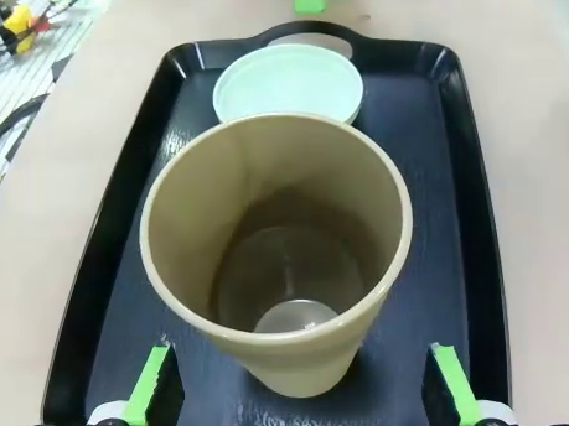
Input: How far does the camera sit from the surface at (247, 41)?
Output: Approximately 42.4 cm.
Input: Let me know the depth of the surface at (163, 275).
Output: Approximately 13.8 cm.
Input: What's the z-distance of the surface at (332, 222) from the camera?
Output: Approximately 19.5 cm.
